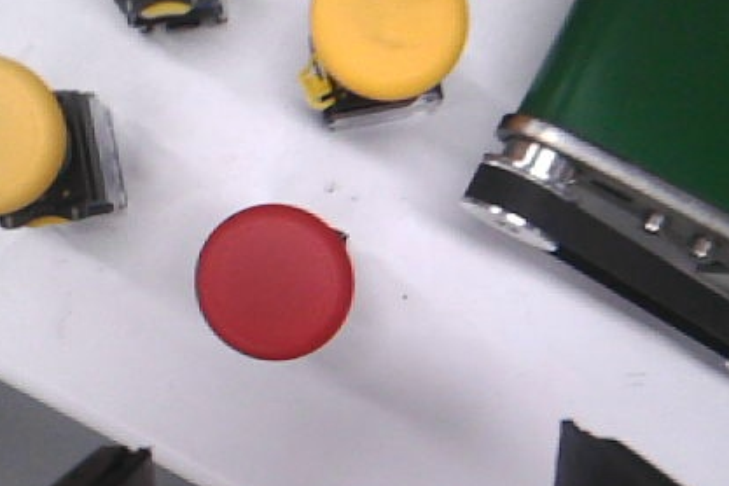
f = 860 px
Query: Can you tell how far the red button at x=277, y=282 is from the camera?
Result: The z-distance from the camera to the red button at x=277, y=282 is 20.6 cm.
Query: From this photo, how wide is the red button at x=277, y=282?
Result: The red button at x=277, y=282 has a width of 3.8 cm.
